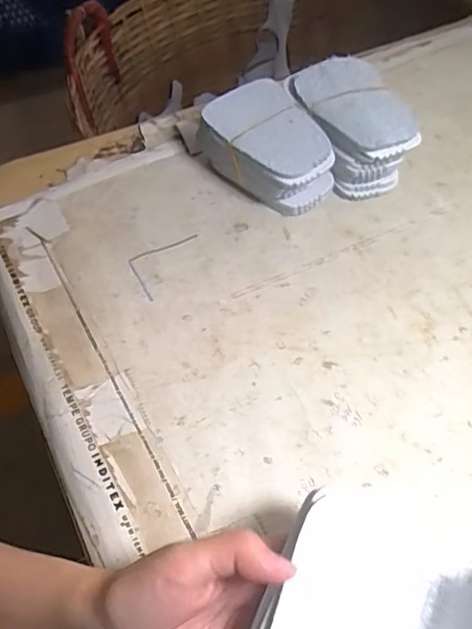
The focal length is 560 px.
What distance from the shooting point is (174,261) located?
16.90 inches

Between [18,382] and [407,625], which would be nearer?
[407,625]

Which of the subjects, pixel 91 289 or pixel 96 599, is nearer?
pixel 96 599

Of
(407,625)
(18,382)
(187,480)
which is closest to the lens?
(407,625)

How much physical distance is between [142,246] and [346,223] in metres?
0.162

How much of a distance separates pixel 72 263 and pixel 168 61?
1.031 m

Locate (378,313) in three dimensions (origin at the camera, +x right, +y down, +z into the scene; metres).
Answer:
(0.101, 0.000, 0.401)

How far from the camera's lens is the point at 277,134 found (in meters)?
0.431

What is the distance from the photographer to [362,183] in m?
0.456

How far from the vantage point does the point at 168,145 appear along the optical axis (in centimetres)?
50.1

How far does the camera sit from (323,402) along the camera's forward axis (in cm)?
36.0

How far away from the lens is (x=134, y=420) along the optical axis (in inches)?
13.79

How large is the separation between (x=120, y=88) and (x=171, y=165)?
0.868 m

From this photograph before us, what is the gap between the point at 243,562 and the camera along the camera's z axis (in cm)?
23.3

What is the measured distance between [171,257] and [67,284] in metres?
0.081

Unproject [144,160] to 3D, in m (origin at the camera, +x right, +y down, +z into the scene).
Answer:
(-0.080, -0.133, 0.490)

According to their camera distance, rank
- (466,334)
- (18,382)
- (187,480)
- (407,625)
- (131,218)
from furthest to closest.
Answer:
1. (18,382)
2. (131,218)
3. (466,334)
4. (187,480)
5. (407,625)

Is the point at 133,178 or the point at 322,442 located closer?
the point at 322,442

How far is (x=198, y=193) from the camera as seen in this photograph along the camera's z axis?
46.9 cm

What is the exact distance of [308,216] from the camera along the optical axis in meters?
0.455

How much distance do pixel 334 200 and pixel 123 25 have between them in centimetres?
93.6

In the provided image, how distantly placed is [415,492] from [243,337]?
5.79 inches

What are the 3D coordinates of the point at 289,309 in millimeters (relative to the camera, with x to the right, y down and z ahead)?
(38, -3, 401)
